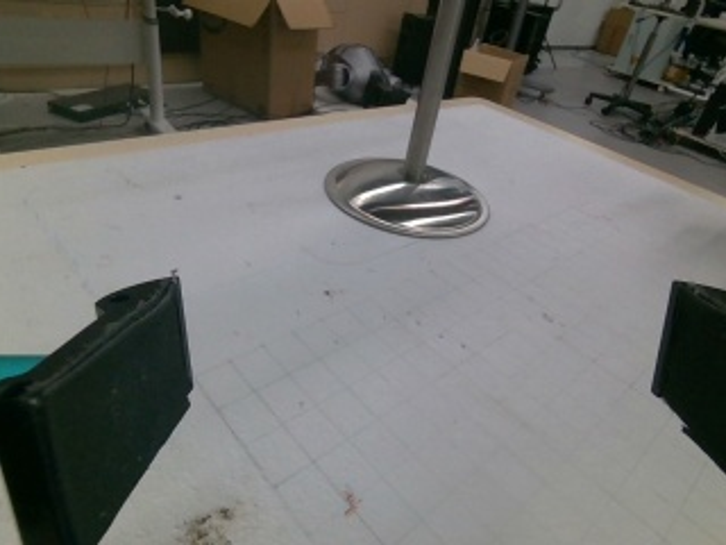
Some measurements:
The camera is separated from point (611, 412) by 27 cm.
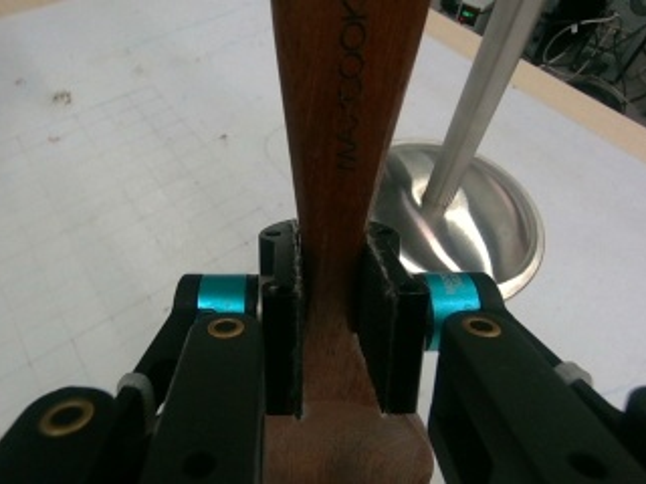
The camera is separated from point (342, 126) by 7 cm.
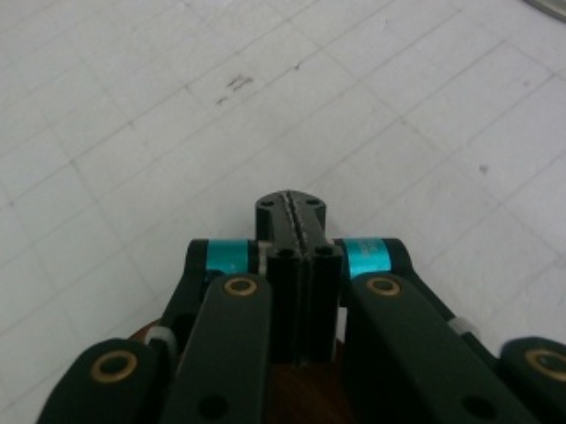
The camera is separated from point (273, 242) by 8 cm.
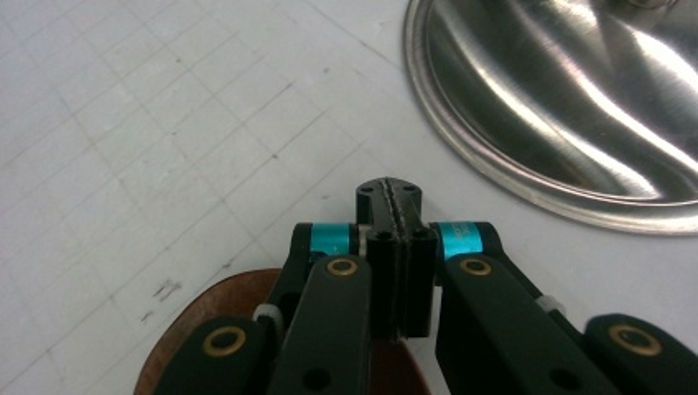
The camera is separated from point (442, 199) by 11 cm.
